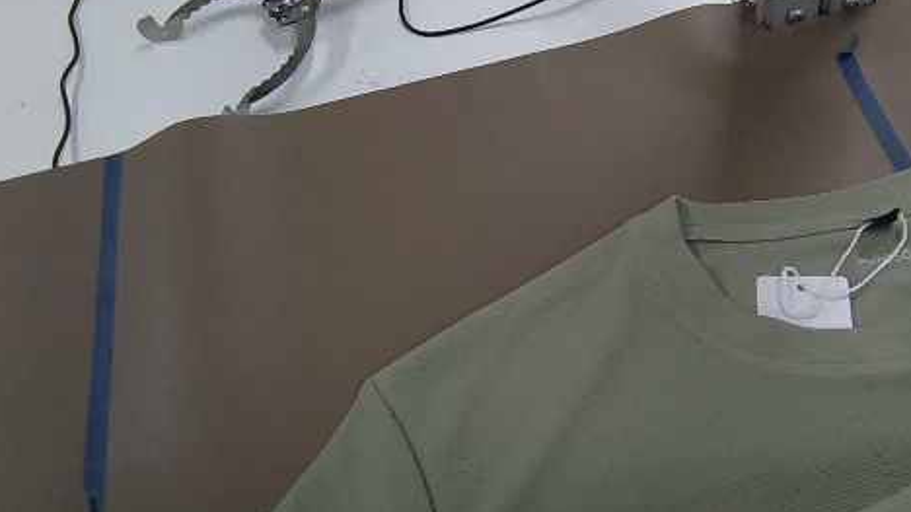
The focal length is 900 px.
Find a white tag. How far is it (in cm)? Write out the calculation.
Location: (830, 312)
Endpoints: (758, 302), (849, 302)
Size in pixels = 849 − 758 = 91 px
Real size ≈ 4.0 cm
Distance from the camera = focal length × real size ÷ size in pixels = 900 × 4.0 ÷ 91 = 39.6 cm
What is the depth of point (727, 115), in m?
0.471
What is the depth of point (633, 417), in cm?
38.3
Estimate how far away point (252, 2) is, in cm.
72.4
